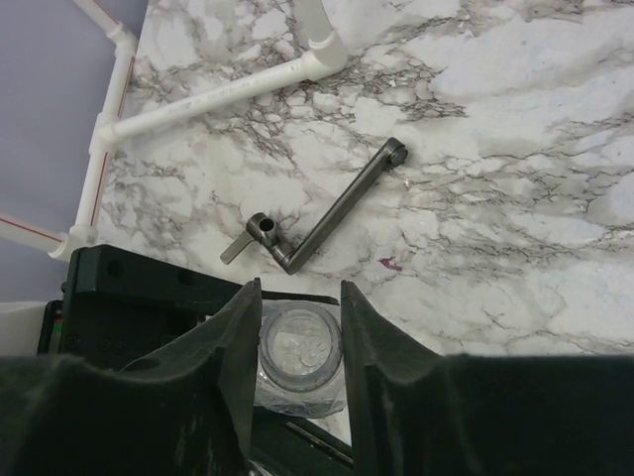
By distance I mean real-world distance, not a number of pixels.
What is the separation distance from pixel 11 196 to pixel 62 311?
0.55 metres

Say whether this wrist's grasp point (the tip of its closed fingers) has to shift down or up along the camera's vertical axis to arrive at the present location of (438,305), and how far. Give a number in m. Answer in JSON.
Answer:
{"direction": "down", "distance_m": 0.047}

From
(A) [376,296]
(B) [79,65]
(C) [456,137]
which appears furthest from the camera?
(B) [79,65]

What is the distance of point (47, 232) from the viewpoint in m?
0.46

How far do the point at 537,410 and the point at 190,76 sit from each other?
0.64 m

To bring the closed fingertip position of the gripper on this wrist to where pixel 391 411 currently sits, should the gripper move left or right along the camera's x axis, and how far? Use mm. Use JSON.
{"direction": "right", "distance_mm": 17}

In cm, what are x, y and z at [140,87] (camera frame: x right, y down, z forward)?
(-29.5, -25.1, 63.2)

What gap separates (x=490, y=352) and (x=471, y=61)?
0.29m

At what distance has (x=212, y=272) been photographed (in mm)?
540

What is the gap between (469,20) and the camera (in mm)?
393

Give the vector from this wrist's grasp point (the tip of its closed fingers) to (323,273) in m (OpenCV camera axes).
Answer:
(0.010, 0.019, 0.310)

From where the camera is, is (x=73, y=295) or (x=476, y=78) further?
(x=476, y=78)

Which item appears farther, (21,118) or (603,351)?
(21,118)

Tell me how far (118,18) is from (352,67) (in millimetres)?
436

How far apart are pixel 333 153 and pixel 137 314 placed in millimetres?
328

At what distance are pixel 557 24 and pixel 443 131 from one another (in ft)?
0.44

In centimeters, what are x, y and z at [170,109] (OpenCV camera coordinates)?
(-20.0, -17.6, 51.8)

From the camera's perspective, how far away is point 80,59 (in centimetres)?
60.8

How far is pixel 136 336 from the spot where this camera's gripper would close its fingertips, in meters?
0.09

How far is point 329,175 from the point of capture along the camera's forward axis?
46.1 cm

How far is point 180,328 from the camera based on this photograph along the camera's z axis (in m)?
0.19

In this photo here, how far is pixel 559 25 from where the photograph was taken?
13.99 inches

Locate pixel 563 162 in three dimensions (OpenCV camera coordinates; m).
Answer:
(0.221, -0.071, 0.349)

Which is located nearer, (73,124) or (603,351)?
(603,351)

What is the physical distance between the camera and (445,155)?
39.9 cm

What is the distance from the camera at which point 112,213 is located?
652mm

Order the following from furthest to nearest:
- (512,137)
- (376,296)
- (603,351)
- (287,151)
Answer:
(287,151) → (376,296) → (512,137) → (603,351)
